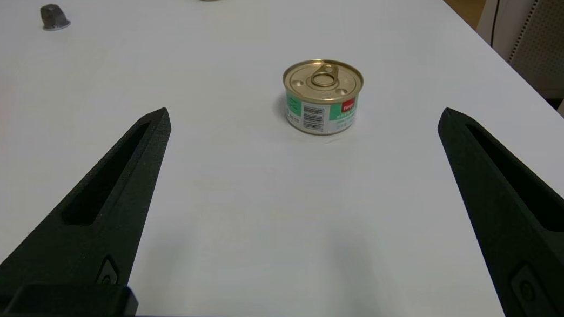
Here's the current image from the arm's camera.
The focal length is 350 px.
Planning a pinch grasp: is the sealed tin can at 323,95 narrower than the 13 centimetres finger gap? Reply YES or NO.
YES
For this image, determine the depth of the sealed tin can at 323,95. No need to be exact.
30 centimetres
